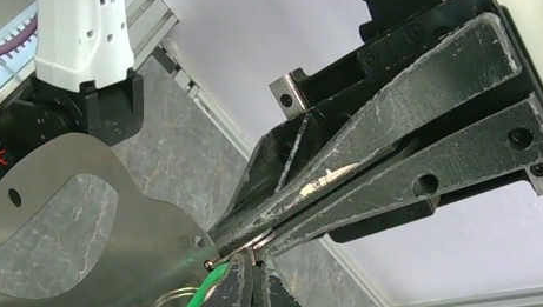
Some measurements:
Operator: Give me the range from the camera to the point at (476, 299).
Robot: 93.6 cm
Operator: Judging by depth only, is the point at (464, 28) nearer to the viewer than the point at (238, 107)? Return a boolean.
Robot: true
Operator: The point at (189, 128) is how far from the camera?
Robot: 68.6 cm
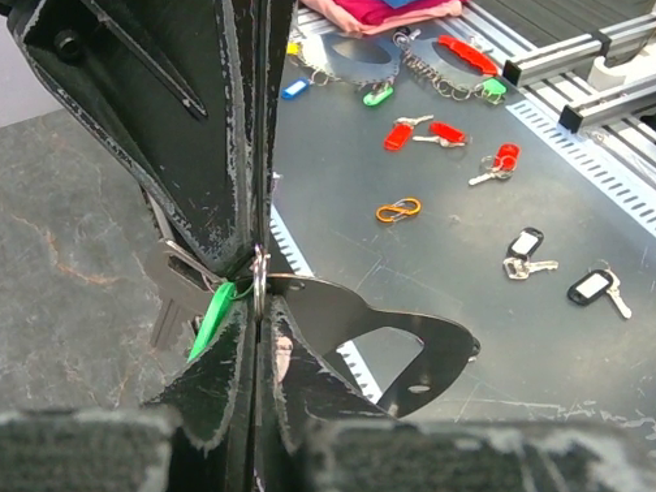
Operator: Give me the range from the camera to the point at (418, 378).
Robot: 18.0 cm
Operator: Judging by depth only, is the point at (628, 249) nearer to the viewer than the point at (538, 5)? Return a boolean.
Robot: true
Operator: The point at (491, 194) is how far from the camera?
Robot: 65.3 cm
